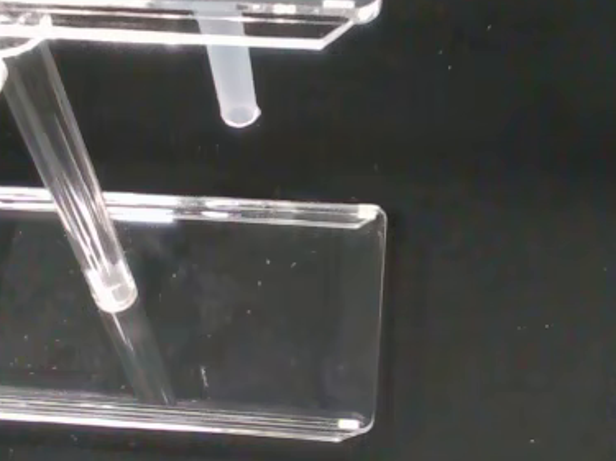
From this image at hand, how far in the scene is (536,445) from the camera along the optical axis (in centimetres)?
33.3

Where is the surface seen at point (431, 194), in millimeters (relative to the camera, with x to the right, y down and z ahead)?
(49, -14, 395)

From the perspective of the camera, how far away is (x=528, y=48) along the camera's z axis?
439 mm

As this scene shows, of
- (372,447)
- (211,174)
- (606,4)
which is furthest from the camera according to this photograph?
(606,4)

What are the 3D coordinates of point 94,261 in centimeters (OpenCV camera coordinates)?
(-7.2, 1.1, 33.9)

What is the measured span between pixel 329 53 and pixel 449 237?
11.1 centimetres

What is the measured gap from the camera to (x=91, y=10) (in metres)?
0.201

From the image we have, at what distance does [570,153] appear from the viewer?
404 millimetres

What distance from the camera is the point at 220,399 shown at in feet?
1.133

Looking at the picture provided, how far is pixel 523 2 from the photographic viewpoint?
0.457 metres

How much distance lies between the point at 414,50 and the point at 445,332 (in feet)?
0.469

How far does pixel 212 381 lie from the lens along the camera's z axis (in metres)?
0.350

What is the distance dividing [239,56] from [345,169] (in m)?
0.159

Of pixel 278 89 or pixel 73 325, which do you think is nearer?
pixel 73 325

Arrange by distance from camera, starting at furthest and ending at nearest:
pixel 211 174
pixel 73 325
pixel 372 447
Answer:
pixel 211 174 > pixel 73 325 > pixel 372 447

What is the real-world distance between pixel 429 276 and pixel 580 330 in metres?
0.057

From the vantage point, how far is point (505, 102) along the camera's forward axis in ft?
1.383

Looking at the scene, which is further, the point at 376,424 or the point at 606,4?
the point at 606,4

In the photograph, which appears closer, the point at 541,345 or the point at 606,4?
the point at 541,345

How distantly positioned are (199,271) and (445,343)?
0.095m

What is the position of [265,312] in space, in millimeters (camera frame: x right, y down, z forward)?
(-16, 30, 364)

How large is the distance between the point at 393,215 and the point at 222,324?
0.081m

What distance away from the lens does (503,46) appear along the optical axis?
1.446 feet
